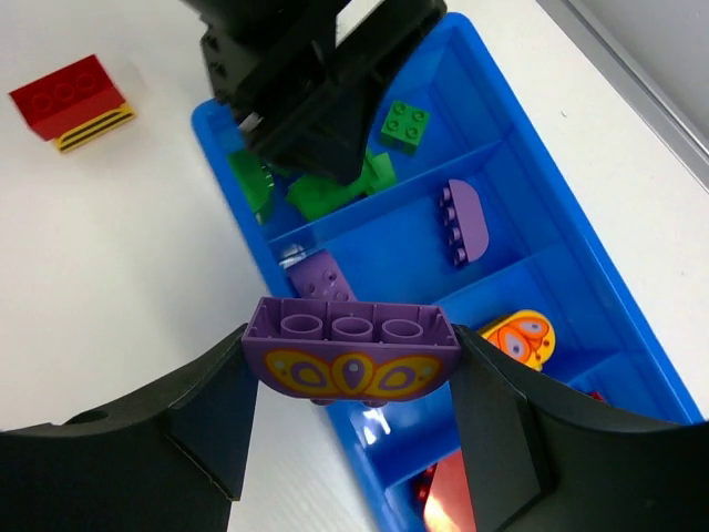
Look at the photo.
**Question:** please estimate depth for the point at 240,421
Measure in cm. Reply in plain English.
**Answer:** Its depth is about 11.7 centimetres.

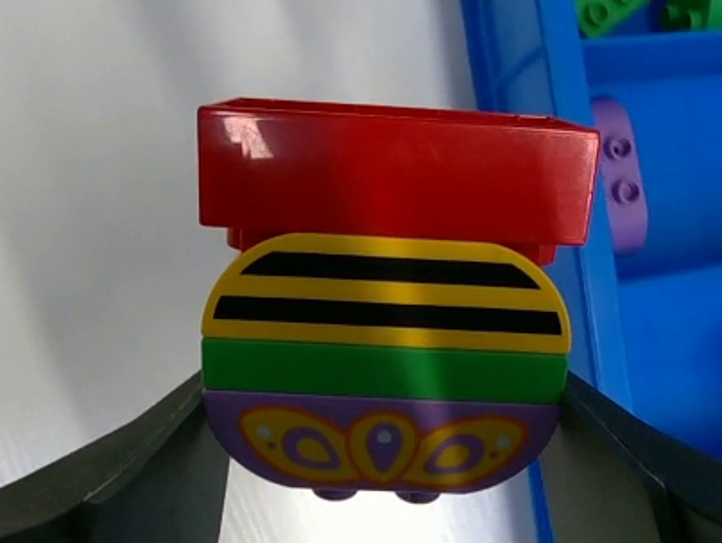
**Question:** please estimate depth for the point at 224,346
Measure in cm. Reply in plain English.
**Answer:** Its depth is about 12.0 centimetres.

